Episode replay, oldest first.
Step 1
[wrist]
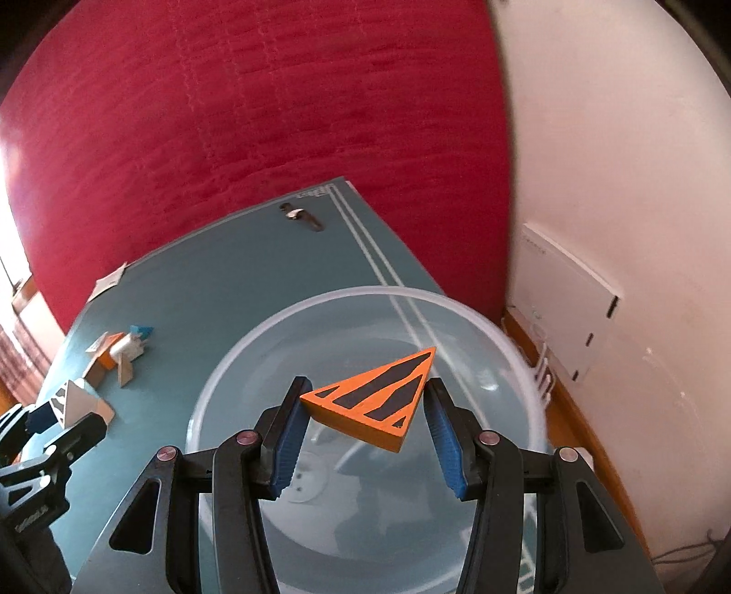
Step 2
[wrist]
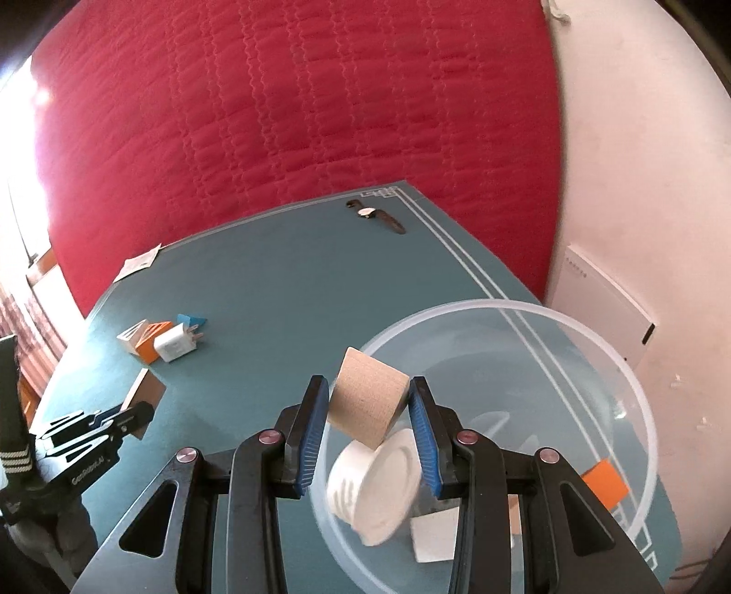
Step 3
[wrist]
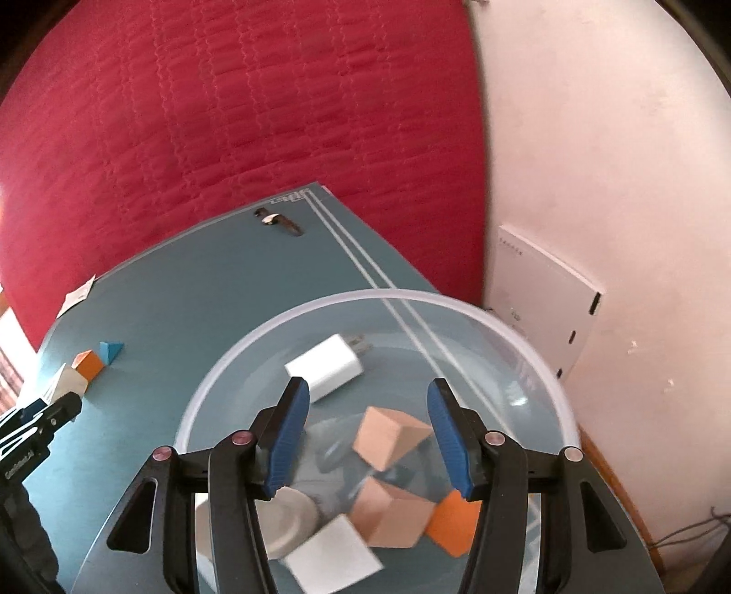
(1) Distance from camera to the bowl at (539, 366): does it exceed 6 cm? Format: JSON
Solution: {"result": true}
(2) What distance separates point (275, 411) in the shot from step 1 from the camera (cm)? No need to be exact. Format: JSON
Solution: {"result_cm": 9}
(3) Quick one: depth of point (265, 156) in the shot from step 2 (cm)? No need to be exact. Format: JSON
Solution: {"result_cm": 54}
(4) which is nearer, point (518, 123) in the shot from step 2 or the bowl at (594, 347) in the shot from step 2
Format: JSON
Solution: {"result": "bowl at (594, 347) in the shot from step 2"}
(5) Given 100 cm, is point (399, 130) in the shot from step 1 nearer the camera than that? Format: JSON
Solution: {"result": true}
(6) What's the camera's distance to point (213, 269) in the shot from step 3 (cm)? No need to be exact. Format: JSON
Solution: {"result_cm": 36}
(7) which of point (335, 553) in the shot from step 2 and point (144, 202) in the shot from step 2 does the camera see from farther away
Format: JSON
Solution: {"result": "point (144, 202) in the shot from step 2"}
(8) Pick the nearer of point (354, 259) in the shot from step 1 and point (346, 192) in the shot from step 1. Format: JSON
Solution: {"result": "point (354, 259) in the shot from step 1"}
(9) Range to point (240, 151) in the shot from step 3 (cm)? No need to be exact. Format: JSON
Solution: {"result_cm": 51}
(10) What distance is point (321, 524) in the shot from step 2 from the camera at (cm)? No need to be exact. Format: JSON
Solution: {"result_cm": 11}
